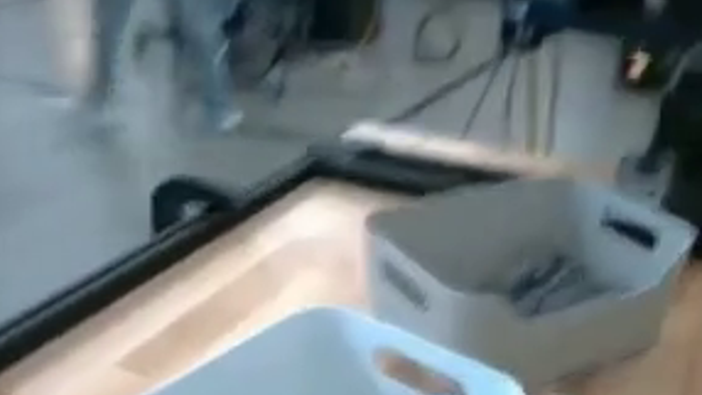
Distance of pixel column 411, row 320 from the lens? Use a full sentence.
Measured from the camera, pixel column 411, row 320 is 0.50 m away.
Of the gray bin at column 474, row 322 and pixel column 92, row 150, which is a longer way from the camera? Use a full sentence.
Looking at the gray bin at column 474, row 322 and pixel column 92, row 150, the one further back is pixel column 92, row 150.
Need the farther of pixel column 261, row 271 and pixel column 42, row 116 from the camera. Use a full sentence.
In terms of distance to the camera, between pixel column 261, row 271 and pixel column 42, row 116 the larger belongs to pixel column 42, row 116.
nearer the camera? pixel column 224, row 298 or pixel column 65, row 187
Use a full sentence.
Of the two, pixel column 224, row 298 and pixel column 65, row 187, the one nearest the camera is pixel column 224, row 298.
Give me the range from the camera to pixel column 126, row 175. Use a full sentence.
The camera depth at pixel column 126, row 175 is 3.23 m.
